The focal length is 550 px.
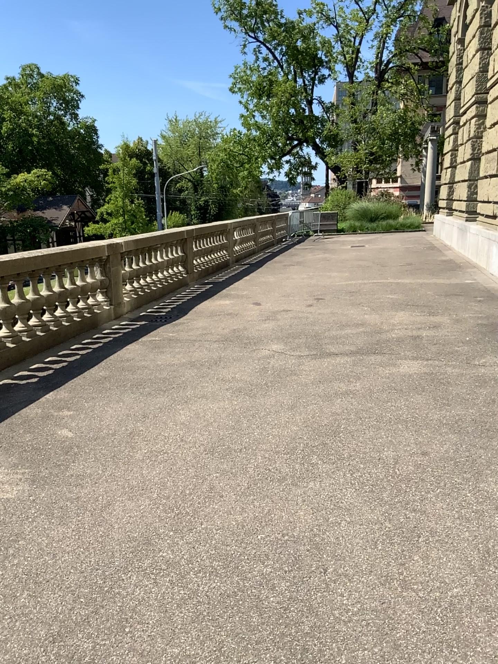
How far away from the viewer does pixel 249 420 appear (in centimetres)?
383

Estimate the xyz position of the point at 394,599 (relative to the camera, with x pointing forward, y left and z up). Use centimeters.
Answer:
(208, -55, -103)

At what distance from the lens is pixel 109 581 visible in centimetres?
225

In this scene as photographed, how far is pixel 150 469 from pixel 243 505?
2.28ft

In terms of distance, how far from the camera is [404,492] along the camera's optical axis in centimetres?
279

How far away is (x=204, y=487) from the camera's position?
116 inches

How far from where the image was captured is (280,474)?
3053mm

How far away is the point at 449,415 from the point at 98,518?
2.36 metres

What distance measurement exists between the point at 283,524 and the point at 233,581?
437 millimetres

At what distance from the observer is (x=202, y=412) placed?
400 cm

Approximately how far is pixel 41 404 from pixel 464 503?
10.7ft

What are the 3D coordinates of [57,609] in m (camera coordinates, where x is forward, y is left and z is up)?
(2.10, 0.73, -1.09)

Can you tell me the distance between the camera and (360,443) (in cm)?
340

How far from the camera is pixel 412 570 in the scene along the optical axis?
222 cm

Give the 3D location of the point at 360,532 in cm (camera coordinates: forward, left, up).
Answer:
(249, -51, -93)

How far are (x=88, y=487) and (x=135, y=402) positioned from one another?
1.33m

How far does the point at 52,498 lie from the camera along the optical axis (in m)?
2.93
